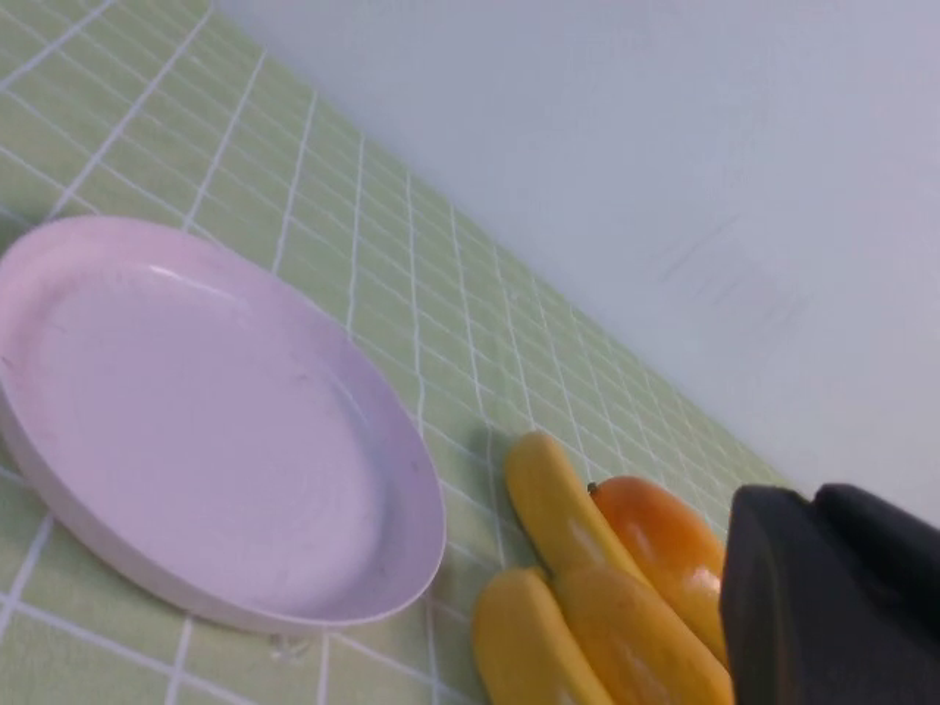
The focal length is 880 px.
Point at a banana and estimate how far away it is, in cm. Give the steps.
Location: (555, 507)
Edge pixels: (537, 549), (598, 509)
Span in the image = sqrt((598 - 537)^2 + (549 - 509)^2) = 73 px
Physical span: about 3.4 cm
Depth = focal length * physical span / span in the image = 880 * 3.4 / 73 = 41.0 cm
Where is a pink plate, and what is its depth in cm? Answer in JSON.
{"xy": [206, 426], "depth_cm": 31.5}
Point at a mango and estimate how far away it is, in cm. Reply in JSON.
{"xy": [661, 544], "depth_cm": 43.2}
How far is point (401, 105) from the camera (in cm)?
69.4
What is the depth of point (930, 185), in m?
0.74
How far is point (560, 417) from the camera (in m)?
0.57
